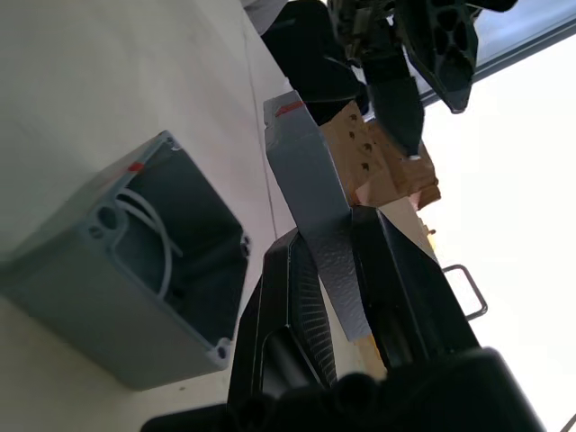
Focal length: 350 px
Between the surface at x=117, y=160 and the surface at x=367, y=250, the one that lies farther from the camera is the surface at x=117, y=160.
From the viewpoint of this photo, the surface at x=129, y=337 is 4.5 inches away.
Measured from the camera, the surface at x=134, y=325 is 4.4 inches away.
